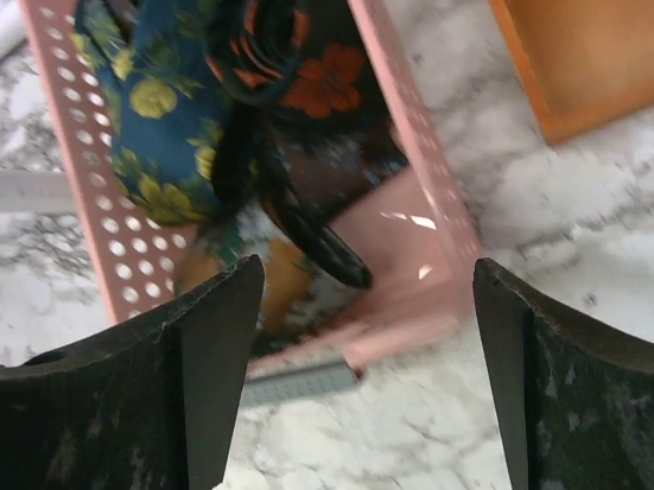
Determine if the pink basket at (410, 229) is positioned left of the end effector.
no
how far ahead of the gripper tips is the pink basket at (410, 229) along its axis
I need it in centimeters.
8.7 centimeters
